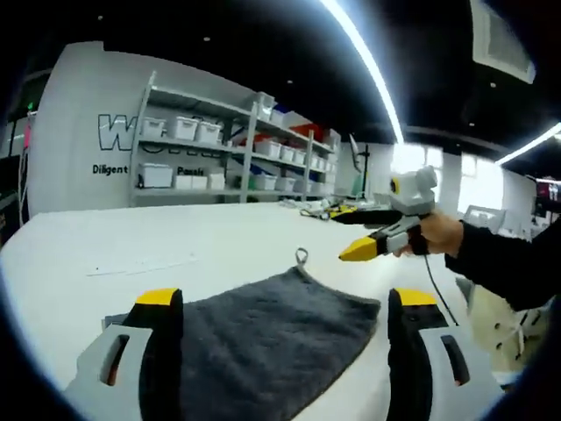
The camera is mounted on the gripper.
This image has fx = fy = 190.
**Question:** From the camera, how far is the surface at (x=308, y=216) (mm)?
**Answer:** Around 1069 mm.

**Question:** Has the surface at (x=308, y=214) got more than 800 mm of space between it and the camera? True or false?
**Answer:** True.

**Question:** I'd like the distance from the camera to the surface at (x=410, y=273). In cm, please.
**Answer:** Around 40.2 cm.

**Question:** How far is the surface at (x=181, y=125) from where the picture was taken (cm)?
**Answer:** Around 164.9 cm.

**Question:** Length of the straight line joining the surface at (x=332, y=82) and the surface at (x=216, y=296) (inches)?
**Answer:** Around 137.1 in.

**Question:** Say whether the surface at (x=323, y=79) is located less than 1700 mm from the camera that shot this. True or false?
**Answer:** False.

